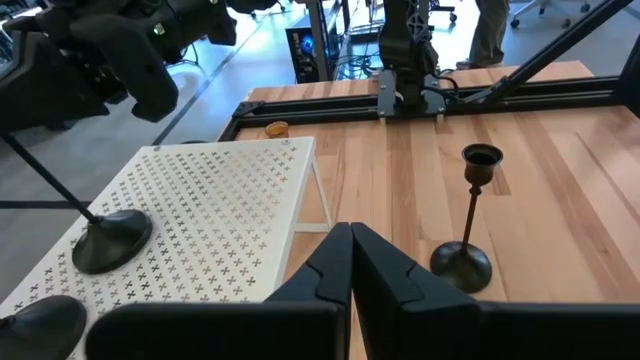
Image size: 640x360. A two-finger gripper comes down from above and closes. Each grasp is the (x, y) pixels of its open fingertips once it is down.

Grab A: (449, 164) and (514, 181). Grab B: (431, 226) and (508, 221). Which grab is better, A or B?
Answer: A

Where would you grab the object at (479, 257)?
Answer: [[450, 171], [505, 187]]

